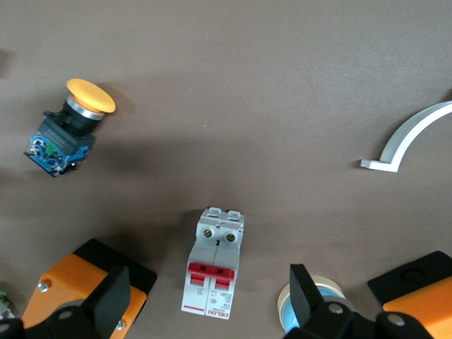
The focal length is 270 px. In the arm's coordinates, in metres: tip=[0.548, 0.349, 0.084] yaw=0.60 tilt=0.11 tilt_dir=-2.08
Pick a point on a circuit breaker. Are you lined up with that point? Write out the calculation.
Circuit breaker: pixel (214, 262)
Spot straight below the gripper: (219, 238)
Gap right in the image ≈ -0.001 m
Gap up in the image ≈ -0.009 m
Image right, in the arm's axes = (cos(yaw), sin(yaw)) = (cos(0.60), sin(0.60)) = (0.825, 0.565)
Image up, in the arm's axes = (-sin(yaw), cos(yaw)) = (-0.565, 0.825)
Move = gap right × image right + gap up × image up = -0.001 × (0.825, 0.565) + (-0.009) × (-0.565, 0.825) = (0.004, -0.008) m
Goal = tip + move = (0.548, 0.349) + (0.004, -0.008) = (0.552, 0.341) m
Length of the move = √(0.004² + (-0.008)²) = 0.009 m
Lined up (within 0.02 m)? 0.009 < 0.02, so yes
